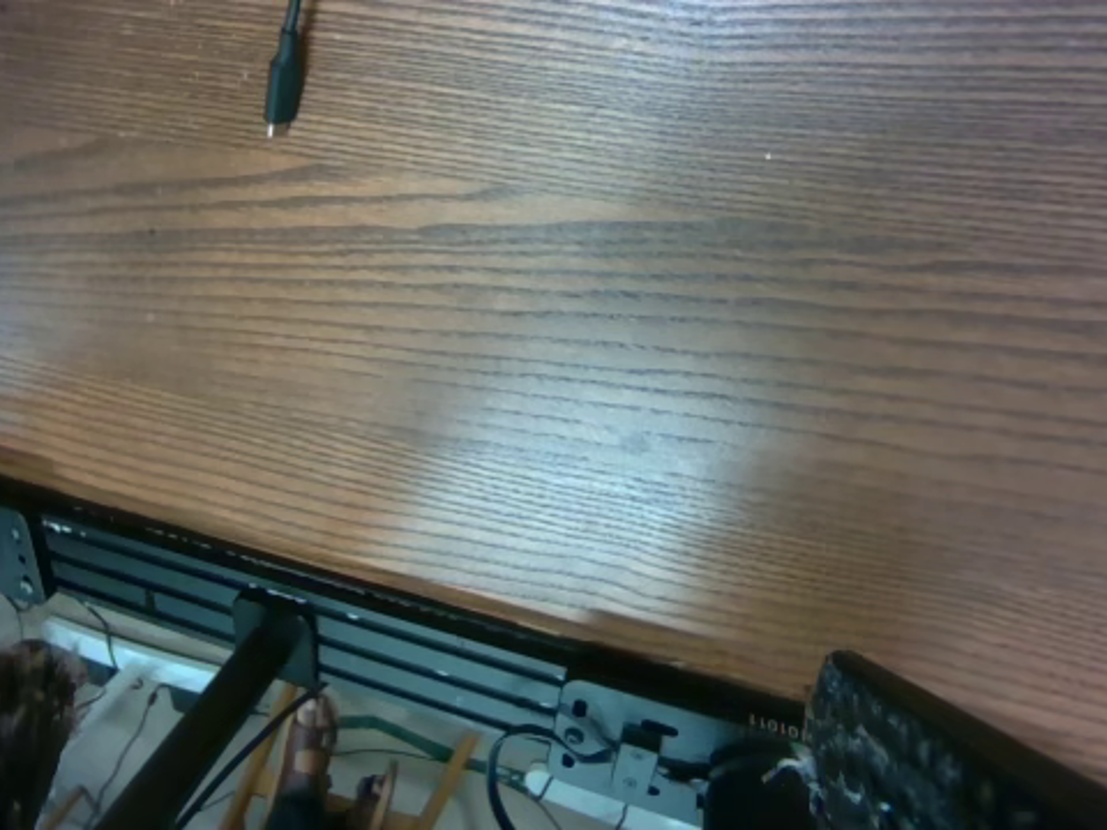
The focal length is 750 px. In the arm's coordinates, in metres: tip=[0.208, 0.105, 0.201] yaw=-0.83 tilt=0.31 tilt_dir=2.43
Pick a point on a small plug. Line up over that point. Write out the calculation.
Small plug: at (284, 72)
Spot straight below the gripper: (625, 261)
Gap right in the picture ≈ -0.130 m
Gap up in the picture ≈ 0.062 m
Picture right, in the arm's axes = (cos(yaw), sin(yaw)) = (cos(-0.83), sin(-0.83)) = (0.675, -0.738)
Picture up, in the arm's axes = (-sin(yaw), cos(yaw)) = (0.738, 0.675)
Move = gap right * picture right + gap up * picture up = -0.130 * (0.675, -0.738) + 0.062 * (0.738, 0.675) = (-0.042, 0.138) m
Goal = tip + move = (0.208, 0.105) + (-0.042, 0.138) = (0.166, 0.243) m
Distance to move = sqrt((-0.042)^2 + 0.138^2) = 0.144 m
Already lined up (within 0.02 m)? 0.144 >= 0.02, so no
